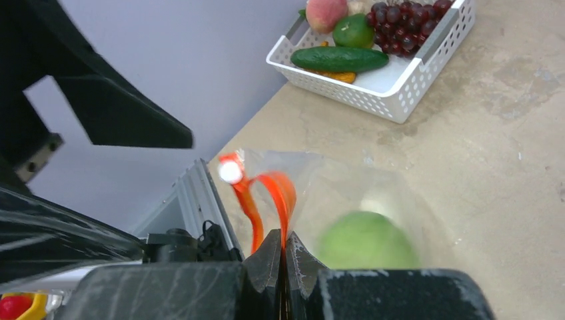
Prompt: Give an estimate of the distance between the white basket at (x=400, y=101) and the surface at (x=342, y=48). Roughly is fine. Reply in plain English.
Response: The distance is about 7 inches.

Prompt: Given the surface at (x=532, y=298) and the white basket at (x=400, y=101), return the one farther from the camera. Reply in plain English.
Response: I think the white basket at (x=400, y=101).

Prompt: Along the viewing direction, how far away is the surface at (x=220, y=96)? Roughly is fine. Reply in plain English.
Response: The camera is 24 inches from the surface at (x=220, y=96).

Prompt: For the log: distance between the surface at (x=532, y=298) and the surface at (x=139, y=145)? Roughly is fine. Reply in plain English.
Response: Somewhere around 14 inches.

